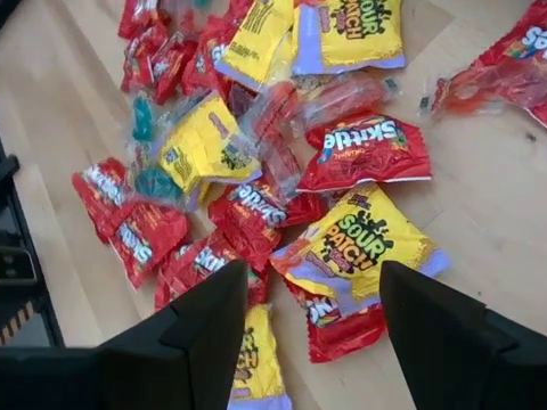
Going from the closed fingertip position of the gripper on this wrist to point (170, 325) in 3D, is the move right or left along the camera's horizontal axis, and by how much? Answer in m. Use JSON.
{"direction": "left", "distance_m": 0.031}

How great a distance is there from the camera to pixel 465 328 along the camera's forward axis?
65mm

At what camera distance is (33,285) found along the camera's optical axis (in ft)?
1.206

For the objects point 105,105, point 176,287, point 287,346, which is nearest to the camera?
point 287,346

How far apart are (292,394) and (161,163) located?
20.4 cm

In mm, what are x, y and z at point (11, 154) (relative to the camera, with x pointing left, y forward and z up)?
(332, 472, 64)

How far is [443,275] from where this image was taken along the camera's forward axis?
0.689ft

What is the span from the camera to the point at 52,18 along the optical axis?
0.509m

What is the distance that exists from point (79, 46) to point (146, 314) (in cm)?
35.1

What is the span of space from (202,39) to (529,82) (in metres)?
0.250

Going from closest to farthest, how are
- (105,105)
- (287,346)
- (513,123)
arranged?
(513,123), (287,346), (105,105)

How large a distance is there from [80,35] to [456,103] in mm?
450

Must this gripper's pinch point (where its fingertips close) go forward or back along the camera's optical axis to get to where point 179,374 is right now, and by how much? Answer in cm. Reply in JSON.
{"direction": "back", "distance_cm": 5.5}

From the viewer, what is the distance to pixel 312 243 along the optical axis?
22.6cm

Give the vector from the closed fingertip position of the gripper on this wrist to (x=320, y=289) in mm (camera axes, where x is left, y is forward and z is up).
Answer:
(-15, 101, -29)

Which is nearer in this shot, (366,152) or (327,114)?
(366,152)

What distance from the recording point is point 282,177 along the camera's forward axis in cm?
25.6

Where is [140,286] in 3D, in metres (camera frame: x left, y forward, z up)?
(0.112, 0.314, -0.069)

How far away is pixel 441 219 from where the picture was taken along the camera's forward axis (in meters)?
0.218

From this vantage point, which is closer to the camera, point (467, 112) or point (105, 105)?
point (467, 112)

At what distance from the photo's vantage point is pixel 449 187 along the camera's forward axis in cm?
22.0

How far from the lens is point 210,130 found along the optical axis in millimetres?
284

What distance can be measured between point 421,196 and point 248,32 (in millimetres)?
177

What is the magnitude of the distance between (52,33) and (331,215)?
48.7 centimetres

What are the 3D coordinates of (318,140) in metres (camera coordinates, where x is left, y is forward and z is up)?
(-0.031, 0.257, 0.045)

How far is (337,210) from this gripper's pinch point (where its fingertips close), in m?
0.126

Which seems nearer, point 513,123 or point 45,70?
point 513,123
